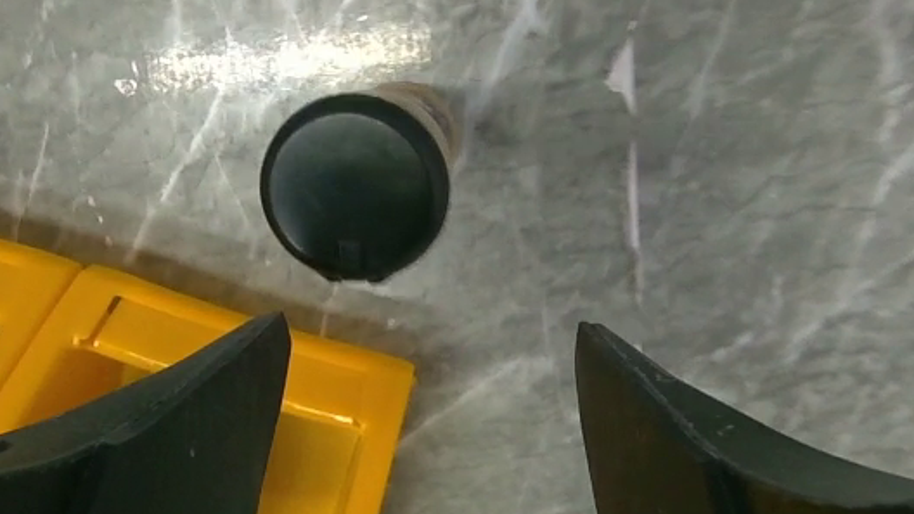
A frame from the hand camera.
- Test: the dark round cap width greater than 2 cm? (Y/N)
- Y
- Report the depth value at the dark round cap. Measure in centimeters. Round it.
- 14 cm
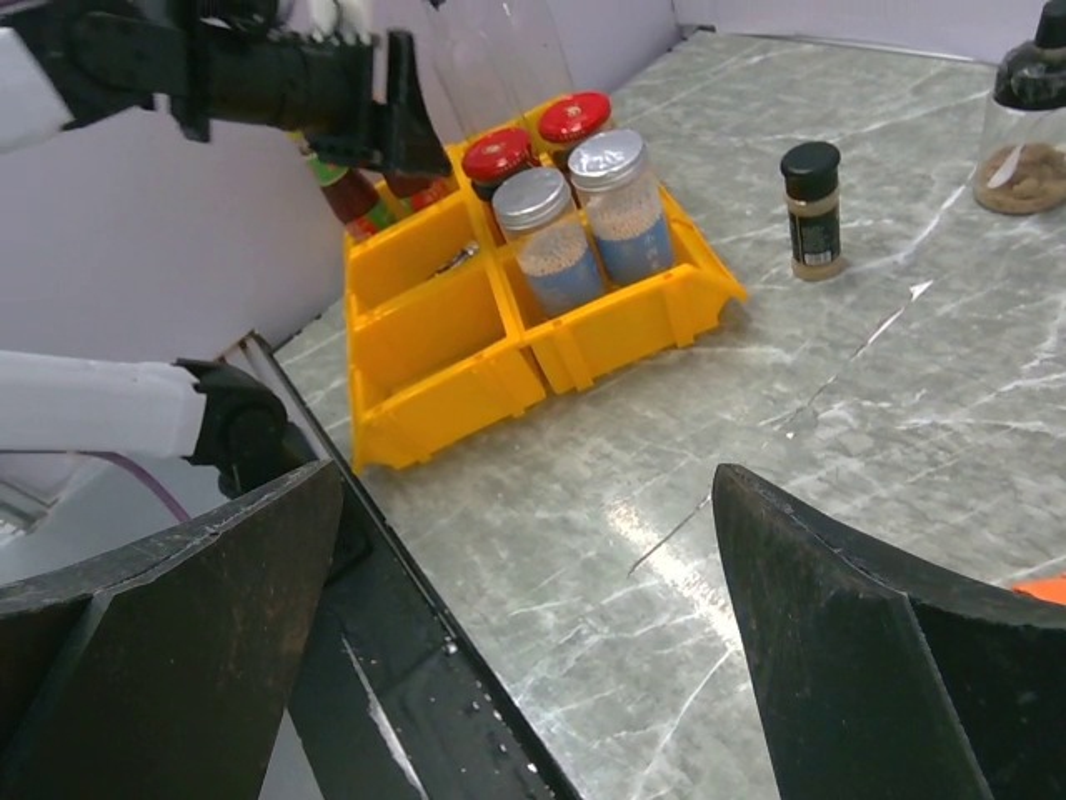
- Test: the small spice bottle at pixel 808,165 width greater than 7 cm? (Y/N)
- N
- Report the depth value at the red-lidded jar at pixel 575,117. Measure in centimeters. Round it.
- 56 cm
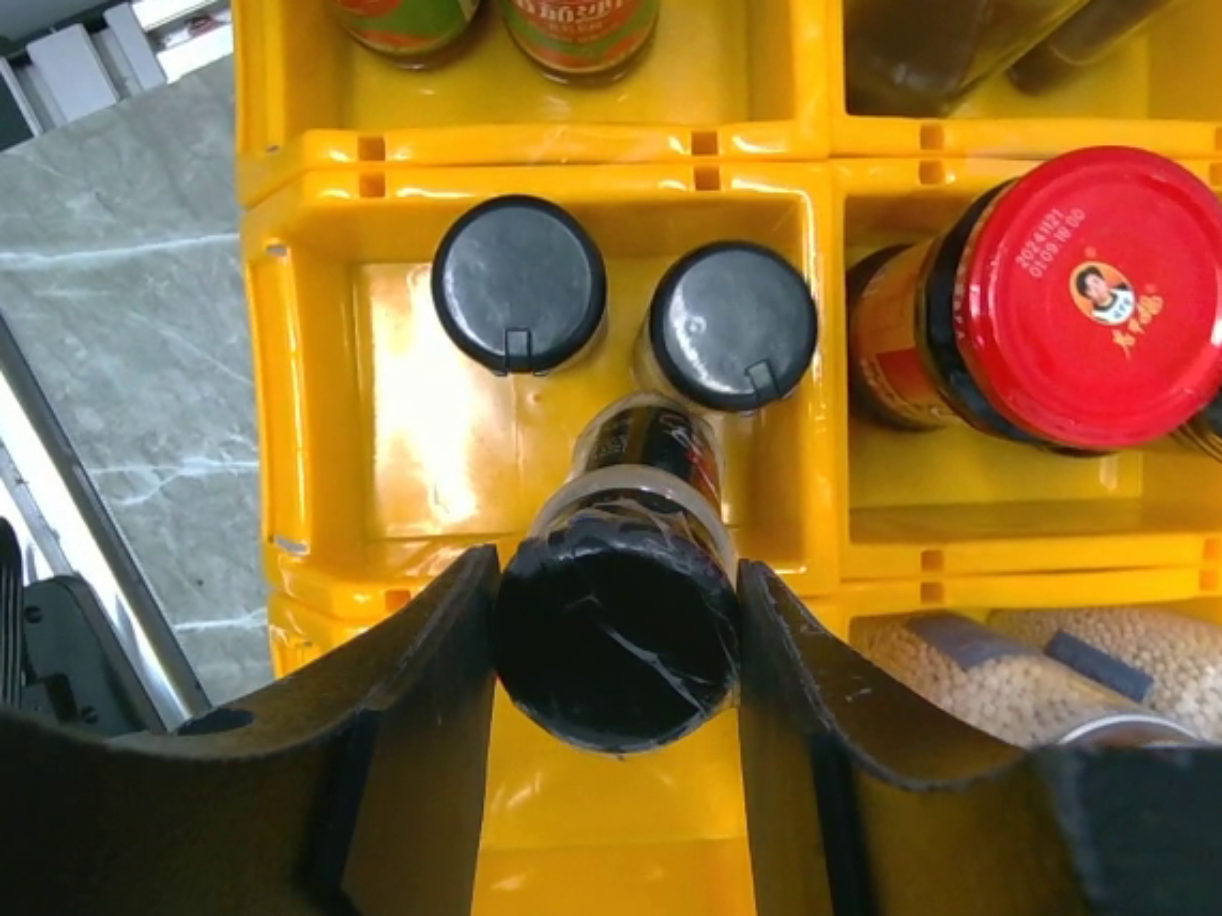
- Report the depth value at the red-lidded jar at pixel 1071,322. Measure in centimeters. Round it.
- 18 cm
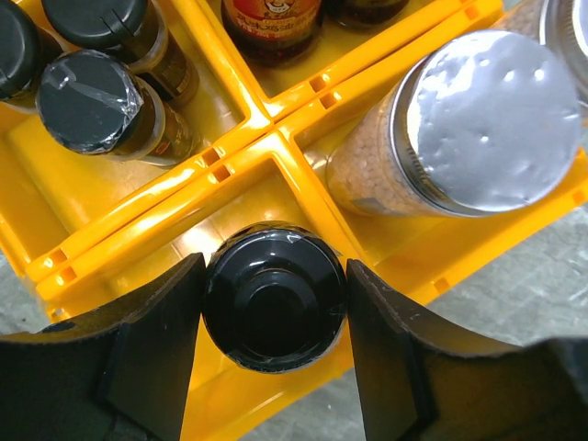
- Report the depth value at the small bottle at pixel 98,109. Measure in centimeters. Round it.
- 14 cm
